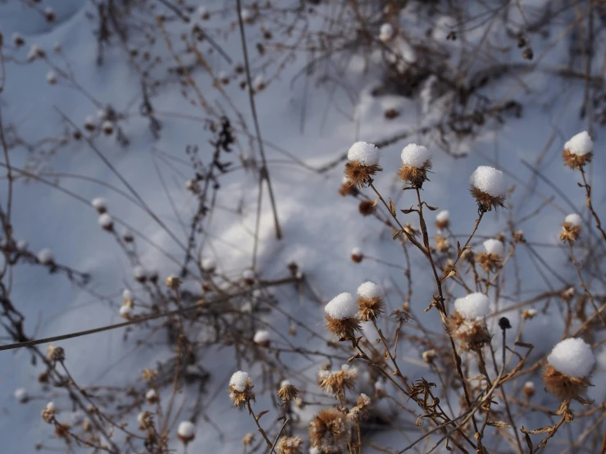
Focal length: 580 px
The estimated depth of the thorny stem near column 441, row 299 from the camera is 10.6 in.
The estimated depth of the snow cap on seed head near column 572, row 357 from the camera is 9.1 in.
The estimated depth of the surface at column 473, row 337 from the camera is 9.2 in.
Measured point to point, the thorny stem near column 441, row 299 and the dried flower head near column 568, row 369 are 2.4 in apart.
